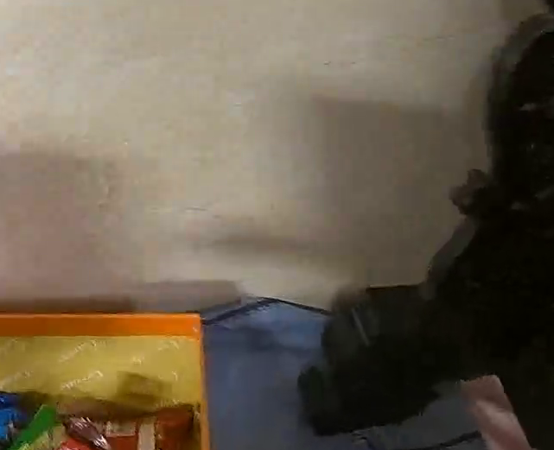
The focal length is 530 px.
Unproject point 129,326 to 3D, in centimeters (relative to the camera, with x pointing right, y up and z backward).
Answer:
(-9.0, -6.2, -31.3)

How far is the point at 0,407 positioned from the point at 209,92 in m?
0.25

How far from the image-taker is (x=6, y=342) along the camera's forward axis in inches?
11.80

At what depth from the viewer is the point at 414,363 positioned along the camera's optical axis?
12.99 inches

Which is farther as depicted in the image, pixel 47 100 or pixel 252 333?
pixel 252 333

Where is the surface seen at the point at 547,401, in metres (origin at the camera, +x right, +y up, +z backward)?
(0.203, -0.115, -0.334)

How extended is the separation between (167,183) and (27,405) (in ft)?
0.61

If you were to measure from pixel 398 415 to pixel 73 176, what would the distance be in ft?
0.95

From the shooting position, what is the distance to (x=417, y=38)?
0.34 metres

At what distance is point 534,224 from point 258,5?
208 millimetres

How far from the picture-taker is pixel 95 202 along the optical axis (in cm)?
35.7

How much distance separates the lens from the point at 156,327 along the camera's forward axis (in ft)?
1.04

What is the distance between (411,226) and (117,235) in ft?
0.77

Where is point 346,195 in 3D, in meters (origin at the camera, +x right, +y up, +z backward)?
(0.053, 0.023, -0.405)

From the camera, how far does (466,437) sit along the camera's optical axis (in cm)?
37.9

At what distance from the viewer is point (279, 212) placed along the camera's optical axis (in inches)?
15.72

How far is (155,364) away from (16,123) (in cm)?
18.4

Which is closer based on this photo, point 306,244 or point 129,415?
point 129,415

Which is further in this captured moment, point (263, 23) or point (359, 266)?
point (359, 266)

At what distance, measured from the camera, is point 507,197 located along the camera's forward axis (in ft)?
0.94

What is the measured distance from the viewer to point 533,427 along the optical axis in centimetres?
33.8
